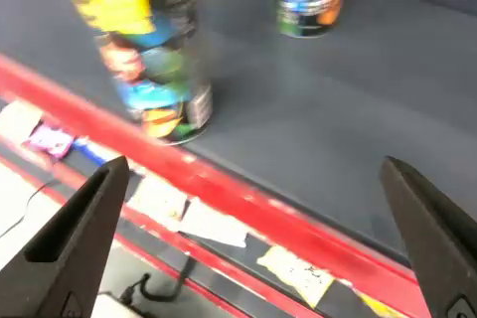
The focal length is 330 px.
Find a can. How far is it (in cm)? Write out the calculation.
Location: (306, 16)
Edge pixels: (278, 18), (336, 18)
Size in pixels = 336 - 278 = 58 px
Real size ~ 5.7 cm
Distance = focal length * real size / size in pixels = 330 * 5.7 / 58 = 32.4 cm
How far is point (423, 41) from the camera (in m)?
0.332
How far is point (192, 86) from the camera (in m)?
0.233
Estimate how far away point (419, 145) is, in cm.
27.8
